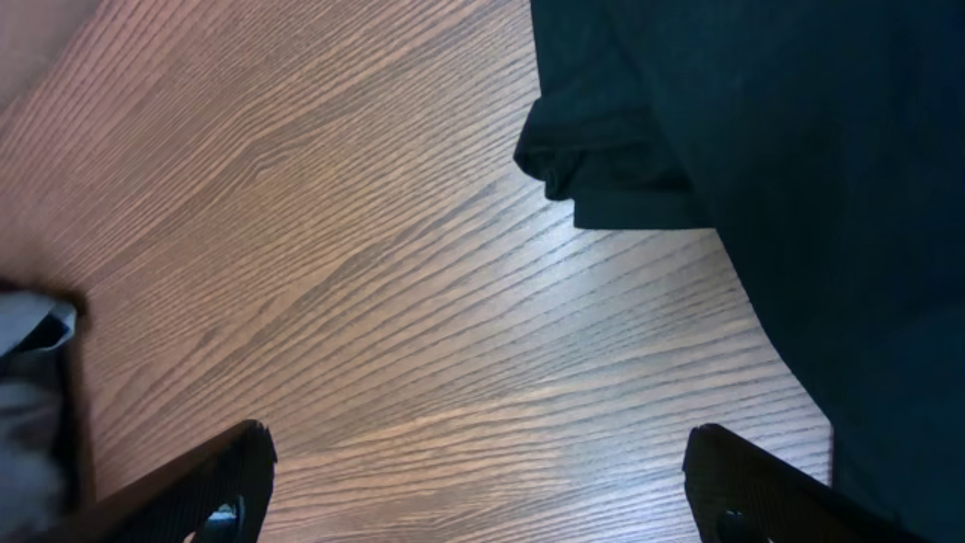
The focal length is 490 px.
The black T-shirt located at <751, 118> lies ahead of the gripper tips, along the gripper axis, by 140 millimeters.
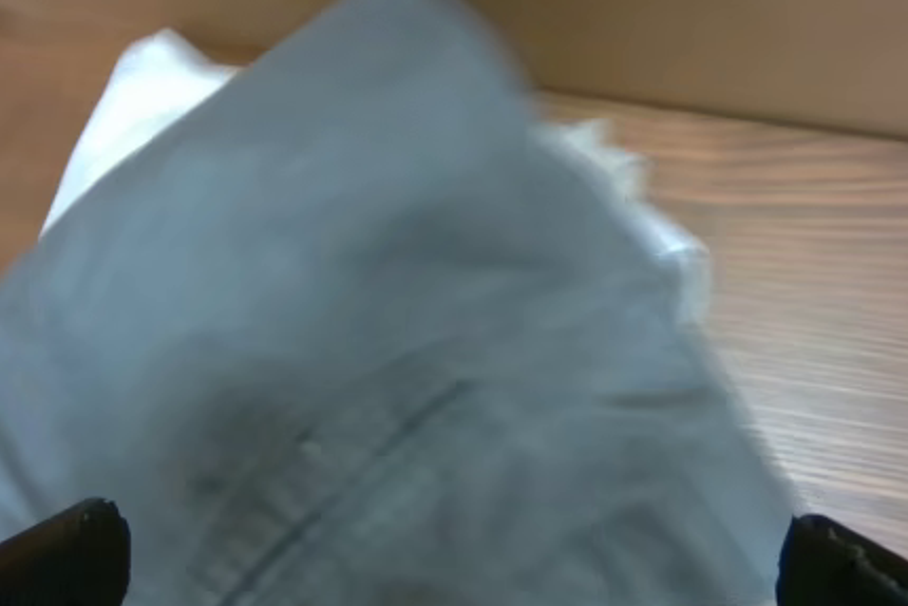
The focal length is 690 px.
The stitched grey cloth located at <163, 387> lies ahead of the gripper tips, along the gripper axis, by 142 millimeters.
